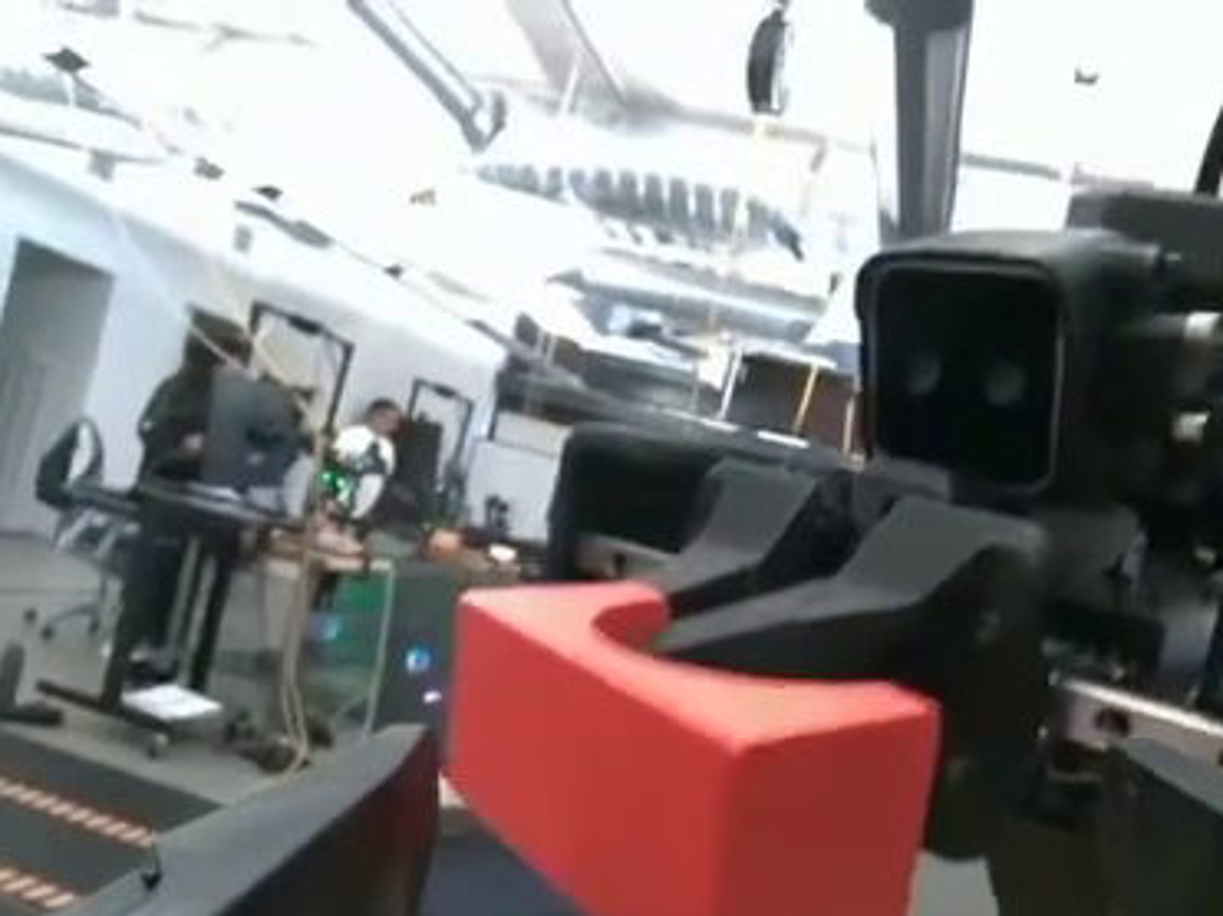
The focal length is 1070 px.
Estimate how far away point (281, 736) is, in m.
4.031
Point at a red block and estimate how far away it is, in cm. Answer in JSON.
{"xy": [703, 792], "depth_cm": 10.5}
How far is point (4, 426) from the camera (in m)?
5.200
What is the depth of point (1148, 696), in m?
0.182
